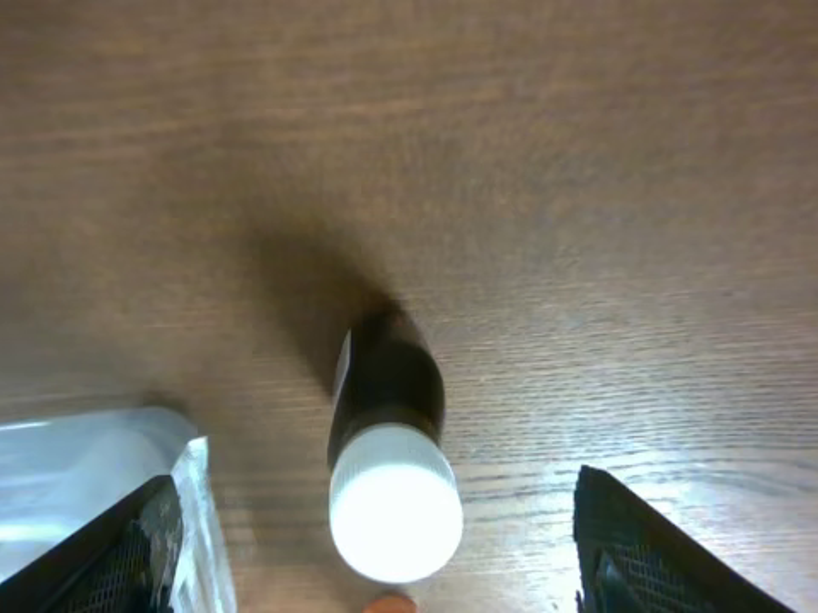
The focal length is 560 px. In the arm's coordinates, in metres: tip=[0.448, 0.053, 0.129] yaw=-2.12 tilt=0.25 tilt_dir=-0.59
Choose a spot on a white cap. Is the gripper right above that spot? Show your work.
White cap: at (397, 511)
Going straight down, the gripper lands at: (354, 382)
Error right in the image ≈ 0.009 m
Error up in the image ≈ -0.015 m
Image right, in the arm's axes = (cos(yaw), sin(yaw)) = (cos(-2.12), sin(-2.12)) = (-0.522, -0.853)
Image up, in the arm's axes = (-sin(yaw), cos(yaw)) = (0.853, -0.522)
Move = error right * image right + error up * image up = 0.009 * (-0.522, -0.853) + (-0.015) * (0.853, -0.522) = (-0.017, 0.000) m
Target = tip + move = (0.448, 0.053) + (-0.017, 0.000) = (0.431, 0.053) m
Distance to move = sqrt((-0.017)^2 + 0.000^2) = 0.017 m
Lined up (within 0.02 m)? 0.017 < 0.02, so yes
